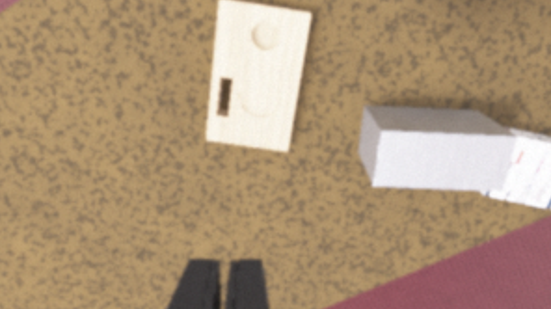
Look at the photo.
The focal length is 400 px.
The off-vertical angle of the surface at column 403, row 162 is 90 degrees.
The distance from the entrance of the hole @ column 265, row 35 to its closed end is 0.9 centimeters.
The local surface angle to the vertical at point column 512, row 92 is 90 degrees.
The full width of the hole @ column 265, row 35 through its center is 2.8 centimeters.
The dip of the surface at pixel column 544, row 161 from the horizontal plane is 0 degrees.
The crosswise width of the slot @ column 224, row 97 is 1.3 centimeters.
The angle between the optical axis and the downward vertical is 24 degrees.
